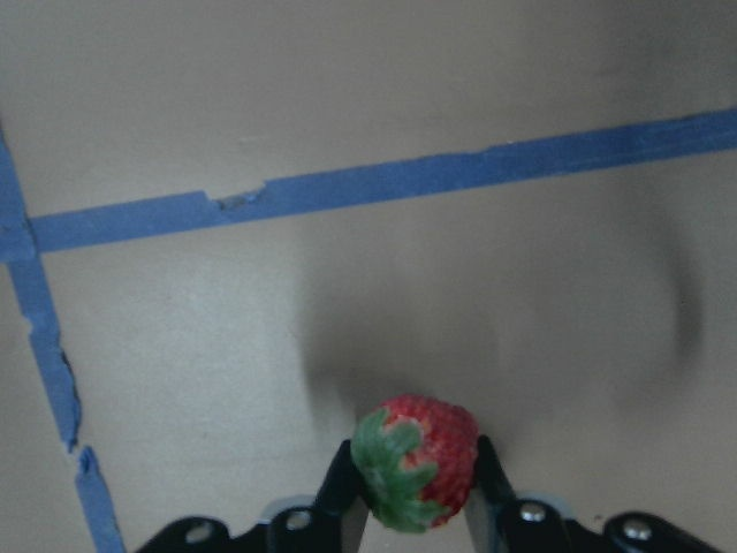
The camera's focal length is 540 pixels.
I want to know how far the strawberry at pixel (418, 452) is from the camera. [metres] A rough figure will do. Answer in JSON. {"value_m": 0.13}
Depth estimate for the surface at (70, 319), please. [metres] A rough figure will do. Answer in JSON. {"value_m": 0.15}
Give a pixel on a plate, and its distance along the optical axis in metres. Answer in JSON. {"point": null, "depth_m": null}
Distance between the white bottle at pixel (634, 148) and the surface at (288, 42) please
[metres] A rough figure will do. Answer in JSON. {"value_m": null}
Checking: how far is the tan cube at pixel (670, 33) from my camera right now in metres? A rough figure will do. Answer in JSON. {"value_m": null}
